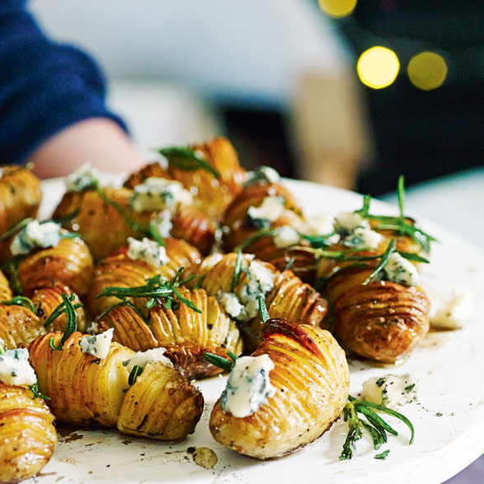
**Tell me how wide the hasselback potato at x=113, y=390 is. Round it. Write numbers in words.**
three centimetres

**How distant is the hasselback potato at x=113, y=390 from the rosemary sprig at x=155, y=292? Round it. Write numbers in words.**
six centimetres

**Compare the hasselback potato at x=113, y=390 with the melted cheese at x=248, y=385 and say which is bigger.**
the hasselback potato

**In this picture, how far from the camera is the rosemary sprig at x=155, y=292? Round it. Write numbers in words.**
fifty-four centimetres

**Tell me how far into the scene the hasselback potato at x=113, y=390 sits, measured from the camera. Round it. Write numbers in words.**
fifty-one centimetres

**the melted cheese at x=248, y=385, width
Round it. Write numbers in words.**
two centimetres

